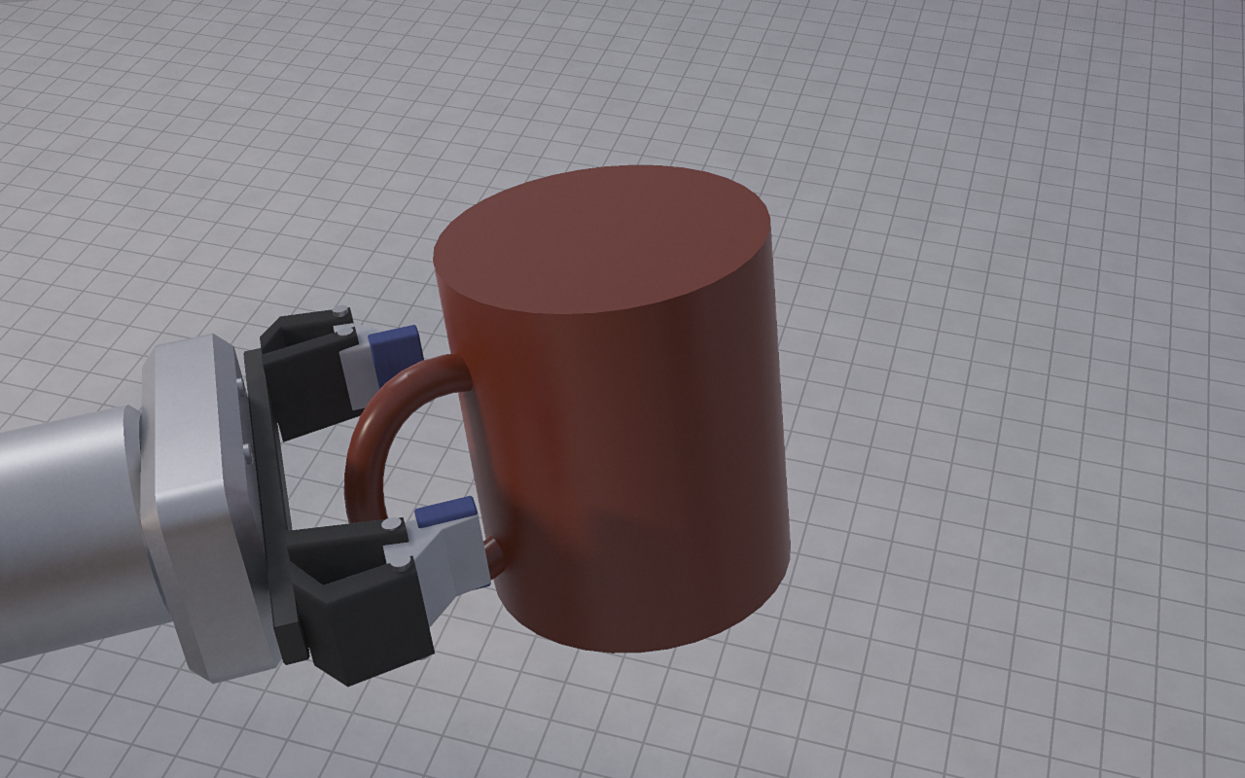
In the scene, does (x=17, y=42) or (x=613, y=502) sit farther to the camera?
(x=17, y=42)

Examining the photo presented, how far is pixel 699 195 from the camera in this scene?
0.40 meters

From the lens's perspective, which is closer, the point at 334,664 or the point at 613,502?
the point at 334,664

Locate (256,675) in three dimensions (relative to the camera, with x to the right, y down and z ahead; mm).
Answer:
(-384, 301, 1602)

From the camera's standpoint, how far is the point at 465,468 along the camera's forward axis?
6.017ft

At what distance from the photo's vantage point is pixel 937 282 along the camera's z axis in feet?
6.92

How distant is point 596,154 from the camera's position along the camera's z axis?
7.704 feet

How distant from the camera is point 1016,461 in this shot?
1844 millimetres

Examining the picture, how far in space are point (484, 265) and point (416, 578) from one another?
0.08 meters

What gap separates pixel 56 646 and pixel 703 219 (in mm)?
192

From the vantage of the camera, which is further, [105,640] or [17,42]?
[17,42]

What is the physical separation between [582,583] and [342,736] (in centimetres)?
122.4

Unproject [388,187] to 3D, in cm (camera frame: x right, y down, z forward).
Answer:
(-34.9, -30.2, 228.0)

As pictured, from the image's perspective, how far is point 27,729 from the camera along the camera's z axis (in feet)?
5.09

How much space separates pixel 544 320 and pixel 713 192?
0.07 meters

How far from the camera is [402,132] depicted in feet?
7.85

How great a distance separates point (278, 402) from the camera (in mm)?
429
